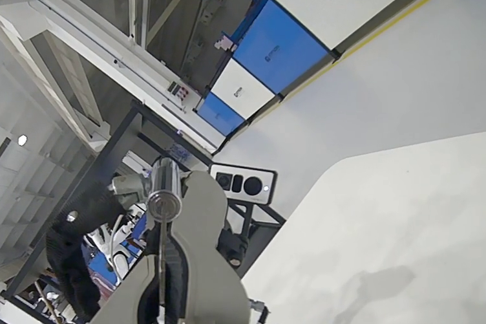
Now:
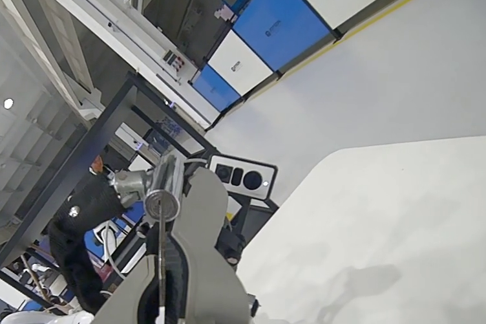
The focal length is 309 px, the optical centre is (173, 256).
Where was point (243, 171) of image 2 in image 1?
[243, 177]
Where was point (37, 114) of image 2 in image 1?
[50, 148]
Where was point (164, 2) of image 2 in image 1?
[166, 38]
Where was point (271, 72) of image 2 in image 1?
[273, 95]
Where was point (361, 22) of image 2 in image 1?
[358, 41]
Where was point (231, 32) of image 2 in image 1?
[231, 61]
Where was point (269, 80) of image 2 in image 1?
[271, 103]
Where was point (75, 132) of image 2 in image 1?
[85, 164]
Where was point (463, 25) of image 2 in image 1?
[459, 35]
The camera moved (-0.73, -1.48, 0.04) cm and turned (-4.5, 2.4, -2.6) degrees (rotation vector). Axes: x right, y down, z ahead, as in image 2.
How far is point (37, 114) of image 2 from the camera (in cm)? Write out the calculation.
Same point in image 1: (50, 148)
Lens distortion: small
Corrected for the turn = (50, 148) rotated by (4.5, -2.4, 2.6) degrees = (36, 112)
Disparity in y = 112 - 114 = -2 px, too small to triangulate
Estimated depth ≈ 653.6 cm
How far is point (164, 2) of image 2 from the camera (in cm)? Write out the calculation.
Same point in image 1: (166, 38)
Lens distortion: too large to triangulate
Estimated depth ≈ 583.6 cm
